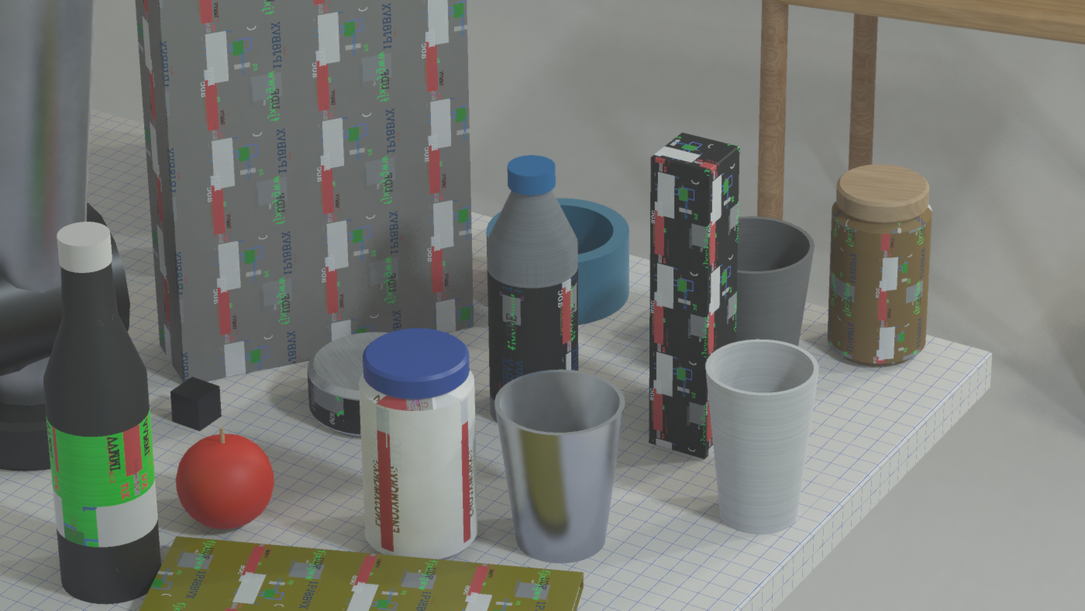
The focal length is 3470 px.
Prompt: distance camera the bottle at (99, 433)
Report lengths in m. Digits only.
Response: 1.99

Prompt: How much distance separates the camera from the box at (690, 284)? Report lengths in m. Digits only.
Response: 2.13

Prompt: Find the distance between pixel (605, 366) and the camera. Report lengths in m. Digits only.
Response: 2.29

